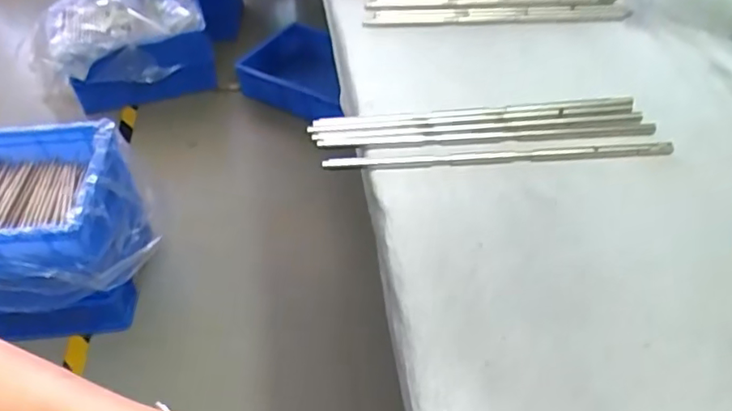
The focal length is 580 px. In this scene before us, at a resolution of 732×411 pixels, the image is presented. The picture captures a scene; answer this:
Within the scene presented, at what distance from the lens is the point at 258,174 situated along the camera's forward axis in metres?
1.397

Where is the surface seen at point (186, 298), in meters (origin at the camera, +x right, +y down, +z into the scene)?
(-0.434, 0.226, 1.414)

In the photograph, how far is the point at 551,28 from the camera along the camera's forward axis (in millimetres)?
559

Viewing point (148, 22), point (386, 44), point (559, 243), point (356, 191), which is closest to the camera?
point (559, 243)

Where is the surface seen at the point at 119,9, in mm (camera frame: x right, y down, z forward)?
(-627, -500, 1486)

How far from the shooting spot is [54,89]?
5.047ft

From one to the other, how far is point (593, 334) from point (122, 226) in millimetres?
934

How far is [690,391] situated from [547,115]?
0.226m

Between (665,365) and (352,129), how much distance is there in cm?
26.0

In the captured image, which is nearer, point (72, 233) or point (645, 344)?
point (645, 344)

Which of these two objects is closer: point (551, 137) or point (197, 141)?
point (551, 137)

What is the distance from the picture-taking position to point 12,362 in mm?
273

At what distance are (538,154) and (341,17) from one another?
26.3 cm

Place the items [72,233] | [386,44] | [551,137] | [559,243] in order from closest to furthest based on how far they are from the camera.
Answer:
[559,243] → [551,137] → [386,44] → [72,233]

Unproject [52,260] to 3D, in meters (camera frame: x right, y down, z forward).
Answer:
(-0.544, 0.096, 1.012)

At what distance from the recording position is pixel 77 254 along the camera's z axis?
1.008 meters

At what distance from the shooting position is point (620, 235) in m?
0.373

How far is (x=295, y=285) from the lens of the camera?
4.722ft

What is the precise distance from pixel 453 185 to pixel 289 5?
5.604ft

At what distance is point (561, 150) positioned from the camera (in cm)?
43.3

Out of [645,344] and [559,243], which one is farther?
[559,243]

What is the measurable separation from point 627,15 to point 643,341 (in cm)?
37.4

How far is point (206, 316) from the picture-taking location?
1430 millimetres
